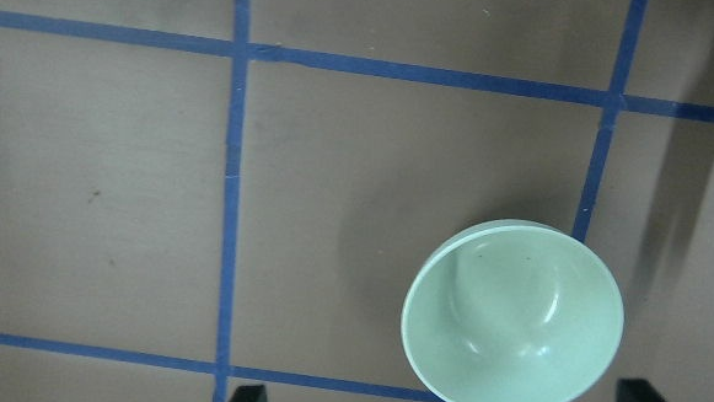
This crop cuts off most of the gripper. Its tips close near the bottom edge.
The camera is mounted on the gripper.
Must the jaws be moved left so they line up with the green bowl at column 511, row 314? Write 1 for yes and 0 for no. 0
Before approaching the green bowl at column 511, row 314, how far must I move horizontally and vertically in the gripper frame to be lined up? right 6.9 cm / down 5.8 cm
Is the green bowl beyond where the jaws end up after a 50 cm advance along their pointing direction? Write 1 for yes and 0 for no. 0
